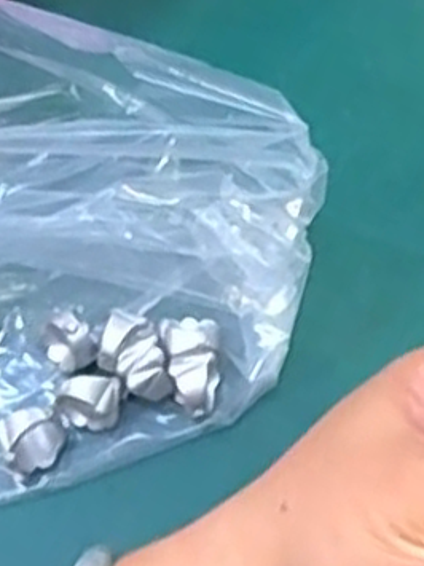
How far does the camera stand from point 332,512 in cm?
23.8

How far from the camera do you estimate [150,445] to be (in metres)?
0.358

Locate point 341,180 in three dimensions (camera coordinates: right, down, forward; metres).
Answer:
(0.052, -0.040, 0.402)

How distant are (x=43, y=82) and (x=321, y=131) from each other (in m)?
0.116

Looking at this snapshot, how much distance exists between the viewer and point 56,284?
0.393 metres

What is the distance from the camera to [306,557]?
9.37 inches

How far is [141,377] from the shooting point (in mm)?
356

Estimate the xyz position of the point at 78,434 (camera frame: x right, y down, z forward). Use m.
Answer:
(-0.045, 0.051, 0.366)

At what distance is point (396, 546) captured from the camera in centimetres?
22.9

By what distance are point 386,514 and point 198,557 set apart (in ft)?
0.163

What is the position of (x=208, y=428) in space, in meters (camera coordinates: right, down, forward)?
(-0.001, 0.049, 0.359)

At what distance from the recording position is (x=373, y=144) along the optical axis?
1.349 feet

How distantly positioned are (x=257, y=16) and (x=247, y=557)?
27.8 centimetres

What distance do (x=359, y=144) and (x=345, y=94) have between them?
0.028 metres

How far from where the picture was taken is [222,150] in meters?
0.329

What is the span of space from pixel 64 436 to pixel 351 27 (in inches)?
8.50

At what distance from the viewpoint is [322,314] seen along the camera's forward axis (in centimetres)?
37.0

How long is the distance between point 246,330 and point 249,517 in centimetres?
11.3
